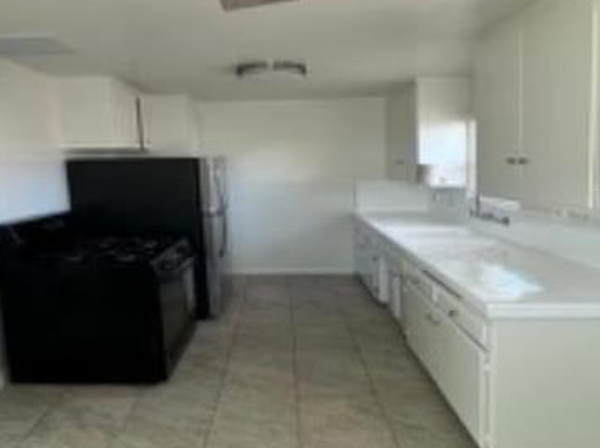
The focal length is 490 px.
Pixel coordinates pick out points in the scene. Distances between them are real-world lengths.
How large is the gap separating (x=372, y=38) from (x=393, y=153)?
237 centimetres

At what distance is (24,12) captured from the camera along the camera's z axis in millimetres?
2085

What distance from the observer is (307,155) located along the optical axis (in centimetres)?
566

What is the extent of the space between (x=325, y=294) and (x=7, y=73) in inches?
138

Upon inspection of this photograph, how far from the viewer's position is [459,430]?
108 inches

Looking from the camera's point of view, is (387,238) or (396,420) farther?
(387,238)

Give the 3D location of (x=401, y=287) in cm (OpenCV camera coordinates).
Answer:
(73, 46, 386)

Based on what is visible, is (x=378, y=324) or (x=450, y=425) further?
(x=378, y=324)

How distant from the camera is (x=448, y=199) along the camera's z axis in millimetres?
5076

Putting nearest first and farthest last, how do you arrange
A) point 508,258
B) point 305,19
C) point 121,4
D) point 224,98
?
point 121,4 → point 305,19 → point 508,258 → point 224,98

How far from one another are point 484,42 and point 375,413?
222 centimetres

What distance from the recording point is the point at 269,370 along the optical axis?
339cm

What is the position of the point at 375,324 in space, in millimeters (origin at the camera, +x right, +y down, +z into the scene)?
(593, 819, 4277)

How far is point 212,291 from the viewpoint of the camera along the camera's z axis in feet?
14.2

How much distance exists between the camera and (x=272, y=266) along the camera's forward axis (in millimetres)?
5827

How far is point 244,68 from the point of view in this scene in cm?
345

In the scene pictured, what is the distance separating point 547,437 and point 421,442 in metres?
0.55

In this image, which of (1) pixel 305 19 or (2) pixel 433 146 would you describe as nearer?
(1) pixel 305 19

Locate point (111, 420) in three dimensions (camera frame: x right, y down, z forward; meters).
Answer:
(-1.07, 1.10, 2.71)

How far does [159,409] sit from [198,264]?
152 cm

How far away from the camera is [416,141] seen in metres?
4.29

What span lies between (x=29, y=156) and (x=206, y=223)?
5.02 feet

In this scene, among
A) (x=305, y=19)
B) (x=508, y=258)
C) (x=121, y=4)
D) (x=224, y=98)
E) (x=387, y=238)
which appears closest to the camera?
(x=121, y=4)
